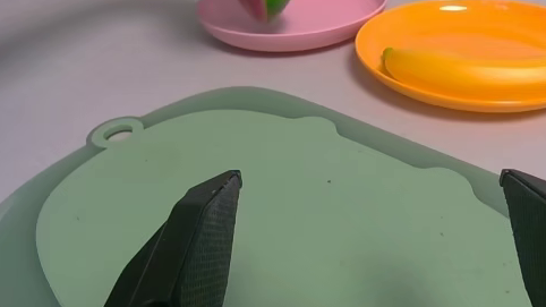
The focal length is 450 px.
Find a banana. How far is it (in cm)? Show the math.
Position in the image: (434, 71)
Opposite edges: (489, 99), (491, 60)
Span in pixels = √((491 − 489)² + (99 − 60)²) = 39 px
True span ≈ 2.7 cm
Depth = focal length × true span / span in pixels = 450 × 2.7 / 39 = 31.2 cm
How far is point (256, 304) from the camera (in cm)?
20.4
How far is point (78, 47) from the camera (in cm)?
45.2
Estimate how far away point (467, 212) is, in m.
0.239
